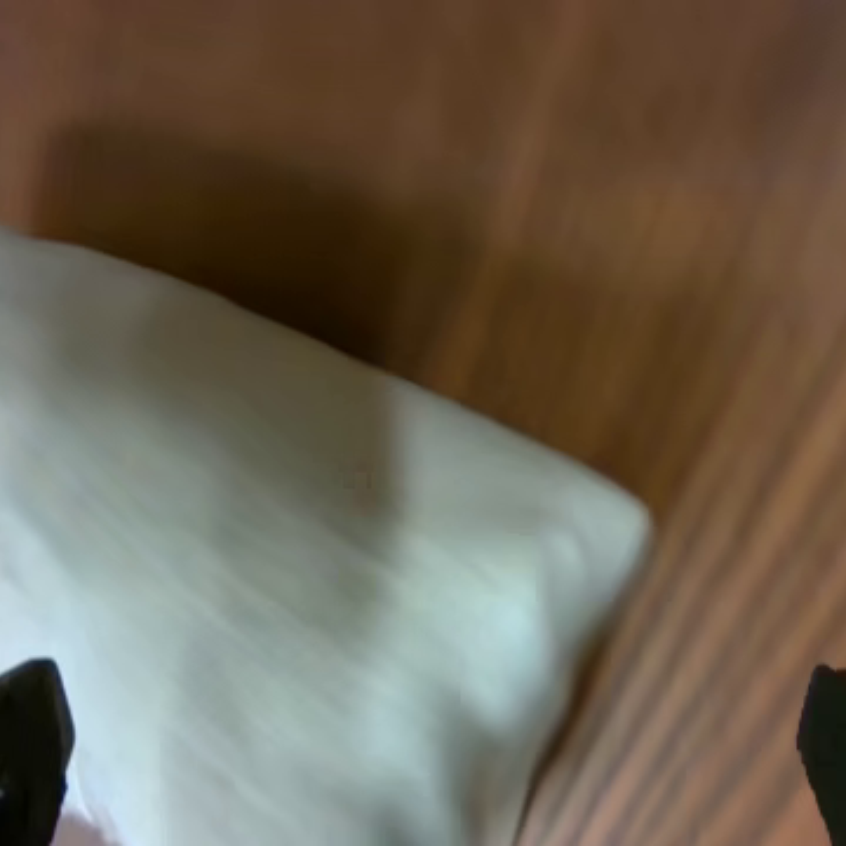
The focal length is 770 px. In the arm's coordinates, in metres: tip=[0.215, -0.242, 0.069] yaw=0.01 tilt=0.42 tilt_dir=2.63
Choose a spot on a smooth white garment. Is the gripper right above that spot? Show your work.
Smooth white garment: at (135, 492)
Where the gripper would land: (525, 595)
Gap right in the image ≈ -0.073 m
Gap up in the image ≈ 0.011 m
Image right, in the arm's axes = (cos(yaw), sin(yaw)) = (cos(0.01), sin(0.01)) = (1.000, 0.010)
Image up, in the arm's axes = (-sin(yaw), cos(yaw)) = (-0.010, 1.000)
Move = gap right * image right + gap up * image up = -0.073 * (1.000, 0.010) + 0.011 * (-0.010, 1.000) = (-0.073, 0.010) m
Goal = tip + move = (0.215, -0.242) + (-0.073, 0.010) = (0.142, -0.232) m
Length of the move = sqrt((-0.073)^2 + 0.010^2) = 0.074 m
Lined up (within 0.02 m)? 0.074 >= 0.02, so no
